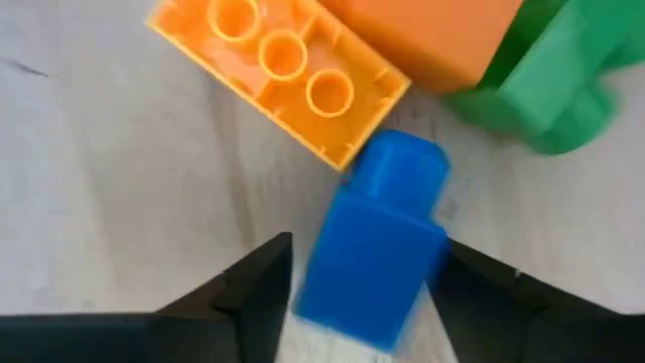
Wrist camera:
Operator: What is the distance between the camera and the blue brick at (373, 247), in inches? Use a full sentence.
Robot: The blue brick at (373, 247) sits 3 inches from the camera.
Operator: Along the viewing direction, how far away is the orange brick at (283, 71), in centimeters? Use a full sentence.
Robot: From where the picture was taken, the orange brick at (283, 71) is about 9 centimeters away.
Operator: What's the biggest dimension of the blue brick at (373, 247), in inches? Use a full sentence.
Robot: Taking its longest dimension, the blue brick at (373, 247) measures about 2 inches.
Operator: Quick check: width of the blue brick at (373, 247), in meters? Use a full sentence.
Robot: Edge to edge, the blue brick at (373, 247) spans 0.03 meters.
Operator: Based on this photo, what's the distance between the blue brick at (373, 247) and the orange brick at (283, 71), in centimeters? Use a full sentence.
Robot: The orange brick at (283, 71) lies at a distance from the blue brick at (373, 247) of about 5 centimeters.
